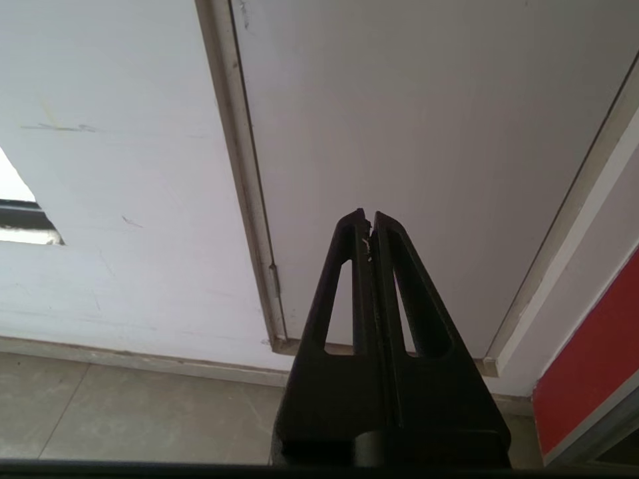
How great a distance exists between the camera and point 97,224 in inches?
32.12

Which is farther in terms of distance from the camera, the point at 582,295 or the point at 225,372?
the point at 225,372

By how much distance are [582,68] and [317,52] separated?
1.072ft

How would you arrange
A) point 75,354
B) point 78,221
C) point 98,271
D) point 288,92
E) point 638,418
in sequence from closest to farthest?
point 288,92, point 638,418, point 78,221, point 98,271, point 75,354

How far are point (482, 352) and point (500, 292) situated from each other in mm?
232

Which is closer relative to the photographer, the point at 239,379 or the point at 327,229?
the point at 327,229

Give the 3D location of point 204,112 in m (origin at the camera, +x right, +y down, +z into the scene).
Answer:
(-0.161, -0.177, 0.610)

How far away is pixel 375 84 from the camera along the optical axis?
57.5 centimetres

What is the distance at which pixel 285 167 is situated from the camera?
0.699 meters

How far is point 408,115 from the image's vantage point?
23.61 inches

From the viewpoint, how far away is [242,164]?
0.704m

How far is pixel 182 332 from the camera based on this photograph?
1.072 meters

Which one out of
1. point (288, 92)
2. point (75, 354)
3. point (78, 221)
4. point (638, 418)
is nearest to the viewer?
point (288, 92)

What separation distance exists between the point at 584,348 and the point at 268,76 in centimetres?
72.7

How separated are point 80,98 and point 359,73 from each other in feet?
1.296

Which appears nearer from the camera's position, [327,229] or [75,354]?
[327,229]

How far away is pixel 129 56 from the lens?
1.846 ft

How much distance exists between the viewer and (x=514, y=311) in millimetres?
876

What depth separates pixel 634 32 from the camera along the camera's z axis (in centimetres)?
48.3

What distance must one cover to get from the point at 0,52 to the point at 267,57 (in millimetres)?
355

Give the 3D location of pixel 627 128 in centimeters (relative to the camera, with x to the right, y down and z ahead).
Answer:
(40.4, -14.7, 55.8)

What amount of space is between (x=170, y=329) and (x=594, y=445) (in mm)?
939

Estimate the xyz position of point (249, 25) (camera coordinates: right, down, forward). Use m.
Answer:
(-0.088, -0.267, 0.544)
